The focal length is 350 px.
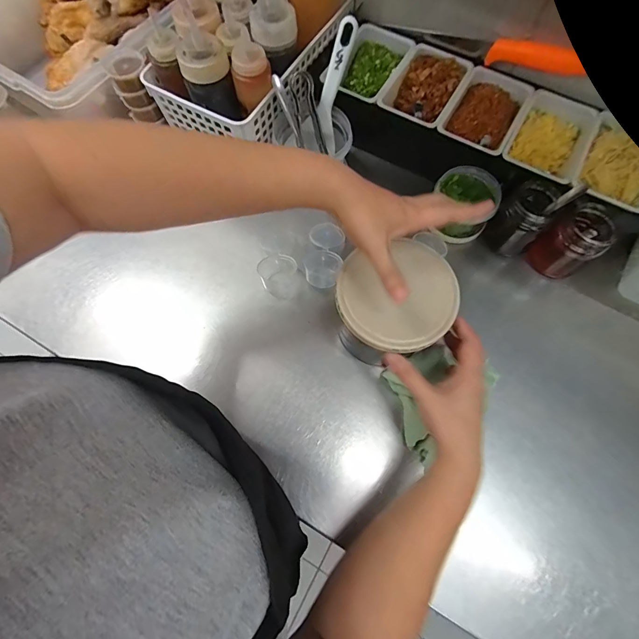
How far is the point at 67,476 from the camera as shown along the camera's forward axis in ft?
0.530

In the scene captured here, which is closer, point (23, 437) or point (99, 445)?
point (23, 437)

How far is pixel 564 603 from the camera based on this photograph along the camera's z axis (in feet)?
1.204

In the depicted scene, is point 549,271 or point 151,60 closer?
point 151,60

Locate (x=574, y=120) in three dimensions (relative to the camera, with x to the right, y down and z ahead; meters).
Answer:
(0.354, -0.276, 0.491)

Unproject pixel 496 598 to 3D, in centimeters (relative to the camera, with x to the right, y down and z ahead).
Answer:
(18.5, 29.2, 36.9)

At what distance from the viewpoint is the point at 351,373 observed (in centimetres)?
44.4

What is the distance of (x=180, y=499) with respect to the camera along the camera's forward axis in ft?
0.613

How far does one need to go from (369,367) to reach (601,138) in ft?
1.400

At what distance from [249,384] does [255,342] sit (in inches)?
2.26

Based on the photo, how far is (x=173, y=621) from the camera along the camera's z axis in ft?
0.500

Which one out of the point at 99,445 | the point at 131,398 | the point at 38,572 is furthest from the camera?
the point at 131,398

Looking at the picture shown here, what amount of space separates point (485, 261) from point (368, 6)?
1.370 ft

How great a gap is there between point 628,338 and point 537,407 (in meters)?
0.174

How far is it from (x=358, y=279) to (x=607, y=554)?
1.328 feet

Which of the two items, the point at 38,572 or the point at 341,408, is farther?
the point at 341,408

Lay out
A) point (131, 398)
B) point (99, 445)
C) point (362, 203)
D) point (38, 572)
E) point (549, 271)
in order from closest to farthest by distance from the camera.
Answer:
point (38, 572) < point (99, 445) < point (131, 398) < point (362, 203) < point (549, 271)

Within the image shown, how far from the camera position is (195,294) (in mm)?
476

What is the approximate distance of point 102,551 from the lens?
15.0cm

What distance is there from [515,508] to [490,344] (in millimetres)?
191

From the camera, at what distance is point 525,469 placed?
1.351 ft

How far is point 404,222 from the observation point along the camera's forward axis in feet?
1.003

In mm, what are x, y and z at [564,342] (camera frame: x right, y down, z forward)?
(324, 31, 468)
